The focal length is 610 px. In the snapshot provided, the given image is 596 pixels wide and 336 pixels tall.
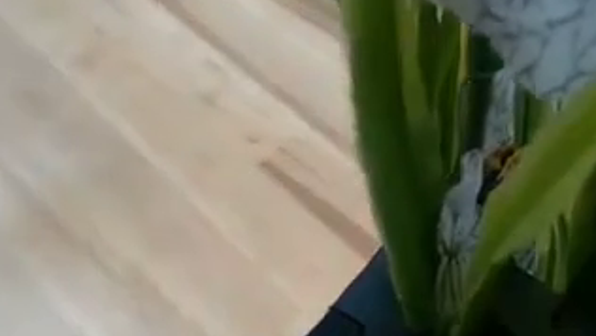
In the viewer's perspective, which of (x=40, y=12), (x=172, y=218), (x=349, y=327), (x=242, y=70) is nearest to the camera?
(x=349, y=327)

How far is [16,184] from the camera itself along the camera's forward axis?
40.7 centimetres

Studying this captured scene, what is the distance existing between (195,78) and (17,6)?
0.168 m

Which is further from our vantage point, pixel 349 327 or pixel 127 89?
pixel 127 89

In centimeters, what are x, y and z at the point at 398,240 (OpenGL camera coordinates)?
(1.4, -1.0, -8.1)

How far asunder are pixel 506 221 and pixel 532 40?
0.91 inches

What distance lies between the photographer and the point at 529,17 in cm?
6.8

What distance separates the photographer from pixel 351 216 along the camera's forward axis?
0.366m

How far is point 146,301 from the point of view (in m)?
0.352

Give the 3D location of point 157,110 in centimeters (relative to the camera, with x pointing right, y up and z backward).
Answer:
(-9.3, 3.9, -42.7)

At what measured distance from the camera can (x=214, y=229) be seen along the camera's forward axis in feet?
1.219

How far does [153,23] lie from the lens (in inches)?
18.70

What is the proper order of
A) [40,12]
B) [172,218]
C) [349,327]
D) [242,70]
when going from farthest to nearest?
1. [40,12]
2. [242,70]
3. [172,218]
4. [349,327]

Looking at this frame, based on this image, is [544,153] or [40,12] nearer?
[544,153]

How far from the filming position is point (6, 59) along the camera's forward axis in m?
0.470

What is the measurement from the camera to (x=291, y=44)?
447 millimetres

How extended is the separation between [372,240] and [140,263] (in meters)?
0.133

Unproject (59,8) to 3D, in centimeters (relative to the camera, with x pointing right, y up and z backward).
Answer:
(-18.1, 12.3, -49.4)

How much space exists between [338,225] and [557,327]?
0.296 metres

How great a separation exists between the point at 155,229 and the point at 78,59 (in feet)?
0.529

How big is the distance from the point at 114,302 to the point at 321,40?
0.224m

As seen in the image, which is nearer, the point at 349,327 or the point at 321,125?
the point at 349,327

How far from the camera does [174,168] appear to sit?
0.399 m
